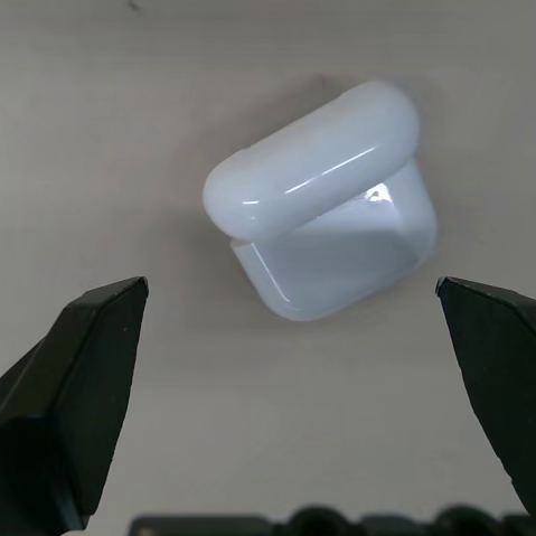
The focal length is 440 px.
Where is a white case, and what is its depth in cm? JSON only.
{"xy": [323, 219], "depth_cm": 10.0}
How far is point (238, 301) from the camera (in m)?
0.114
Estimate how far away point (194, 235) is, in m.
0.114
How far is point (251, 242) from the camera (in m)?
0.100
